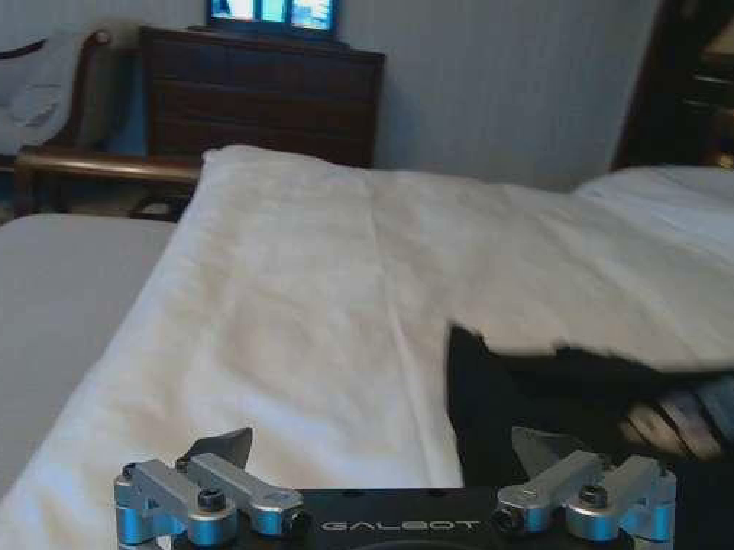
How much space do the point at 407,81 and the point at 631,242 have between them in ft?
8.155

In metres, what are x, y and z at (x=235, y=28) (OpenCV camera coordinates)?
(-0.707, -1.319, 3.096)

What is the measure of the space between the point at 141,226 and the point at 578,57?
114.14 inches

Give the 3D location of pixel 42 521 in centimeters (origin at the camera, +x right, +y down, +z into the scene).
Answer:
(-20.9, 15.9, 35.1)

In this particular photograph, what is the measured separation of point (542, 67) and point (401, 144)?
91.2cm

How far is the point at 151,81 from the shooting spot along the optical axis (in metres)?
2.752

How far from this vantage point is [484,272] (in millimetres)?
853

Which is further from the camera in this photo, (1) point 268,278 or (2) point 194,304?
(1) point 268,278

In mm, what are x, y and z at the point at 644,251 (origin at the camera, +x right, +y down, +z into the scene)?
(508, -43, 1056)

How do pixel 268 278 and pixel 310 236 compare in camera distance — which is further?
pixel 310 236

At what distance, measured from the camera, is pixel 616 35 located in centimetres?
335.7

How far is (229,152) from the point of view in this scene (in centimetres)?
147.6

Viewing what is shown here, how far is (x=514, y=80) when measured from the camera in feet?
11.144

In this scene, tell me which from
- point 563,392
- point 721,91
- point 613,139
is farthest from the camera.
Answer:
point 613,139

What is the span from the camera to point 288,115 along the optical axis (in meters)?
2.873

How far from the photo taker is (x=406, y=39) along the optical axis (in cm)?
326.0

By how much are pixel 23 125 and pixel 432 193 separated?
7.404 feet

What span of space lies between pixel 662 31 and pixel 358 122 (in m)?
1.818

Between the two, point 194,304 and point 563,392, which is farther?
point 194,304

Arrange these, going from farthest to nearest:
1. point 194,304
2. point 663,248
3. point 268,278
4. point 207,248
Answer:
point 663,248 → point 207,248 → point 268,278 → point 194,304

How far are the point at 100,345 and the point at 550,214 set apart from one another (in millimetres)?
941

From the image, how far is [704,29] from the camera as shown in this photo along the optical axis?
3.113 metres

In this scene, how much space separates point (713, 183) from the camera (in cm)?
151.1
